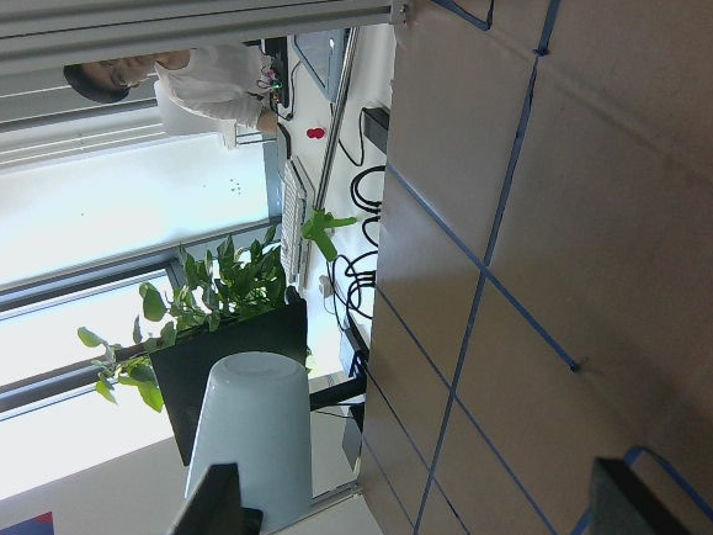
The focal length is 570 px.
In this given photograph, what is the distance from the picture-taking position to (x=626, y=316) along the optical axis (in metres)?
0.481

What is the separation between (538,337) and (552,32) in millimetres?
299

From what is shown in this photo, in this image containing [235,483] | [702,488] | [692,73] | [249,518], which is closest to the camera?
[235,483]

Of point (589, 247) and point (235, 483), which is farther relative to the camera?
point (589, 247)

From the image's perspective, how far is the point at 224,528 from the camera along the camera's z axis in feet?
0.434

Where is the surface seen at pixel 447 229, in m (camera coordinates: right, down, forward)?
(0.113, -0.047, 0.709)

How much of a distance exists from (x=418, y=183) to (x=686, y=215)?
0.379m

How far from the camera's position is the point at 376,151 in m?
0.977

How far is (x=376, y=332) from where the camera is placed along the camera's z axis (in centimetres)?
103.4

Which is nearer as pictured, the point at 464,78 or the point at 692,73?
the point at 692,73

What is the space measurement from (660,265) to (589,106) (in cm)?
13.7

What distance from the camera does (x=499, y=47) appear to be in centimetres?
53.0

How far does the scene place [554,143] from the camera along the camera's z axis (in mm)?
500

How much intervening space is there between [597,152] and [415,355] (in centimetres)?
51.0

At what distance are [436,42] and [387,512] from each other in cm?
103.7

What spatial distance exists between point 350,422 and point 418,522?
1.092 ft

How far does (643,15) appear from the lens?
390 mm

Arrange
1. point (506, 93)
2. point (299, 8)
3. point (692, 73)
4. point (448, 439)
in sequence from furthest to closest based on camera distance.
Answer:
point (448, 439)
point (299, 8)
point (506, 93)
point (692, 73)

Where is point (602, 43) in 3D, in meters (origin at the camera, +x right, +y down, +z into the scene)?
(0.185, -0.168, 0.426)

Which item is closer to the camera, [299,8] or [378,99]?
[299,8]

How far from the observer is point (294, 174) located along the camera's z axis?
1380 millimetres

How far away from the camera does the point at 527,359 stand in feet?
2.061

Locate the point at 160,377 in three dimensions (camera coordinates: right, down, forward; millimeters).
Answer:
(-379, 214, 1120)
